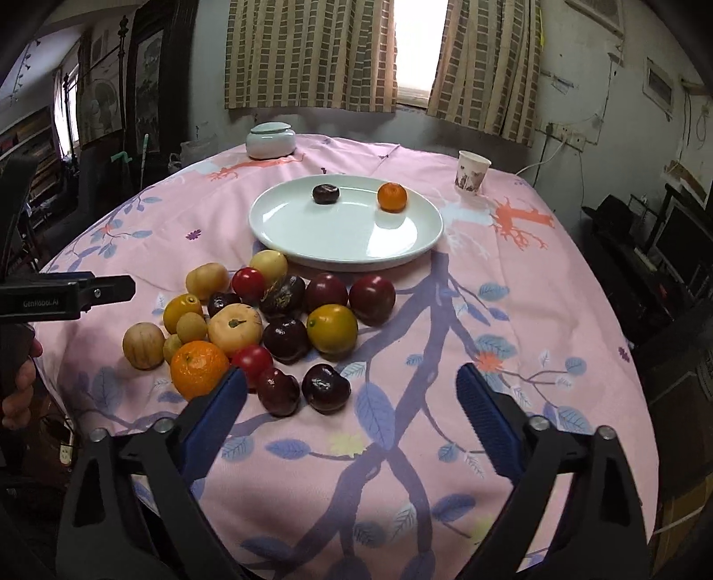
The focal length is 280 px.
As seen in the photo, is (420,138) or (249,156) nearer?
(249,156)

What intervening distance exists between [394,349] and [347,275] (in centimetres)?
10.2

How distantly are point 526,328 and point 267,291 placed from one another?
0.261 metres

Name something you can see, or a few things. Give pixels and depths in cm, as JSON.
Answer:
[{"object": "small orange", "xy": [392, 197], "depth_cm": 38.8}, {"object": "big orange", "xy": [199, 368], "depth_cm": 15.8}, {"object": "plate", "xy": [285, 223], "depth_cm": 36.0}, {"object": "dark fruit", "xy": [325, 194], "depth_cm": 40.2}]

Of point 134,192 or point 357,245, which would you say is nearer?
point 357,245

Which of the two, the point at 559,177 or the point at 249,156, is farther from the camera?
the point at 559,177

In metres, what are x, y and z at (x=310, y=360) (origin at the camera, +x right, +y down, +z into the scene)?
(-0.034, 0.054, 0.211)

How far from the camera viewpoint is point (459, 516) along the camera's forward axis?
0.112 meters

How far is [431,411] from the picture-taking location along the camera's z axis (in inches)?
7.16

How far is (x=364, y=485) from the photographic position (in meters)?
0.126

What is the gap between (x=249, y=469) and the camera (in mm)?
127

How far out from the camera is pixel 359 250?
32.5 cm

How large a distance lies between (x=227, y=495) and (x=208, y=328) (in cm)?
13.0

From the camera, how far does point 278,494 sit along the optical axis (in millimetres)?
116

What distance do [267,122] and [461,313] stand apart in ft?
4.853

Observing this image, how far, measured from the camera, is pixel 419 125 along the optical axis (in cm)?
106.6

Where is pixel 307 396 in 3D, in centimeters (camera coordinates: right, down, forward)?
(-3.1, 7.1, 17.4)

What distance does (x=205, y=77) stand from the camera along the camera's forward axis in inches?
43.34
